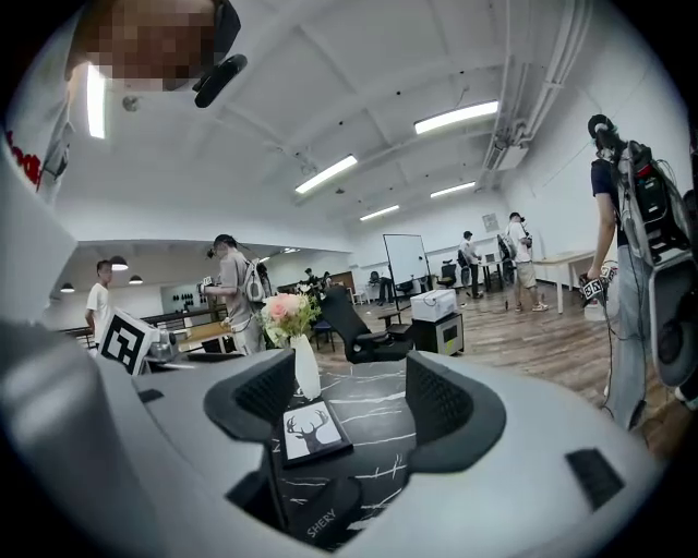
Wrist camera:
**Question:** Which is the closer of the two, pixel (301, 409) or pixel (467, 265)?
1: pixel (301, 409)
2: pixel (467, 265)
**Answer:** 1: pixel (301, 409)

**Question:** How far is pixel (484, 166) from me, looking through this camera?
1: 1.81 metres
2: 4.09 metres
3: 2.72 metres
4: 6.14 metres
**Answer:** 3: 2.72 metres

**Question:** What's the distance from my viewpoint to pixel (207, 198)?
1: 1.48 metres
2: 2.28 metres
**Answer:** 2: 2.28 metres

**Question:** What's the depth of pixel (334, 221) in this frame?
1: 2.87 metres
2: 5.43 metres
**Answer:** 2: 5.43 metres

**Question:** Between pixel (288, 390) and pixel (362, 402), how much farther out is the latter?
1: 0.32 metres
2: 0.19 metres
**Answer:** 1: 0.32 metres

